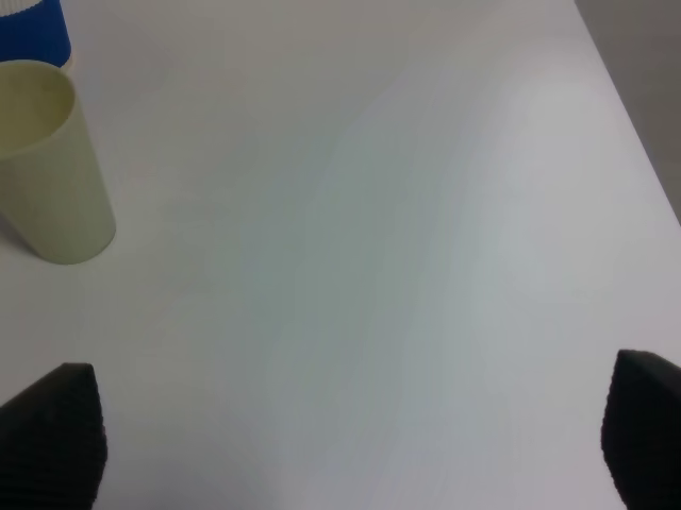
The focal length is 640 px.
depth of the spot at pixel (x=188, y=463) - 324 millimetres
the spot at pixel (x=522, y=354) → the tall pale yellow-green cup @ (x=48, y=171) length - 274 millimetres
